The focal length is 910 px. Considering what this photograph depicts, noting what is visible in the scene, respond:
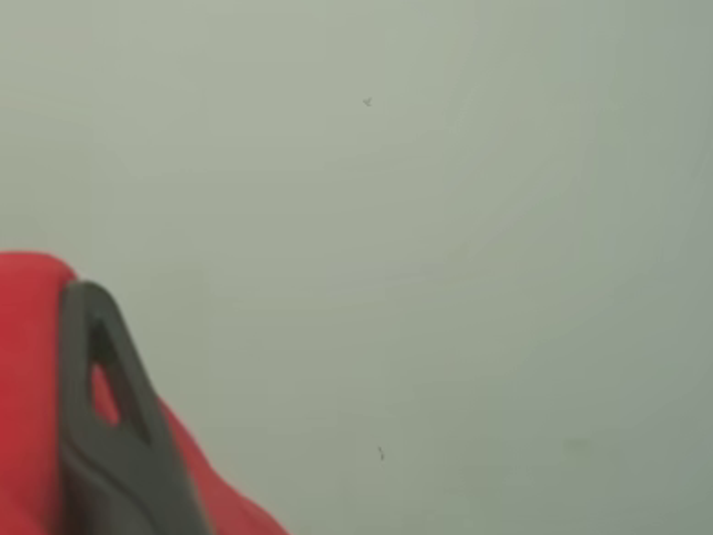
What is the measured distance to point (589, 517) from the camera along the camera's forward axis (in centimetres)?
61.1

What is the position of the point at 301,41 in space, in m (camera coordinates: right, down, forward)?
(-0.031, -0.127, 0.517)

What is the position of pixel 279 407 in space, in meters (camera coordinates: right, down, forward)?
(-0.057, 0.104, 0.684)

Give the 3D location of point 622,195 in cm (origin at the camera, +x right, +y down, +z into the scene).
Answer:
(12.4, -3.5, 49.1)

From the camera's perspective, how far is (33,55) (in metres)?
0.595

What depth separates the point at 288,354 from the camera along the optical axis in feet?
2.135

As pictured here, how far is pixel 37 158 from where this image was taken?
64.4cm

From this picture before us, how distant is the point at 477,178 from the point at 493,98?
0.047 m

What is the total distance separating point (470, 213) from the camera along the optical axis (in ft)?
1.746

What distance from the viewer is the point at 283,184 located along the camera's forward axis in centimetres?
57.4

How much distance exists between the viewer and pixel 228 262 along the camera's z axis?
2.066 ft

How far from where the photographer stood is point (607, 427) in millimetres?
568

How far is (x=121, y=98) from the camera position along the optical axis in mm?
589

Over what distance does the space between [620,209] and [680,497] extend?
0.603ft
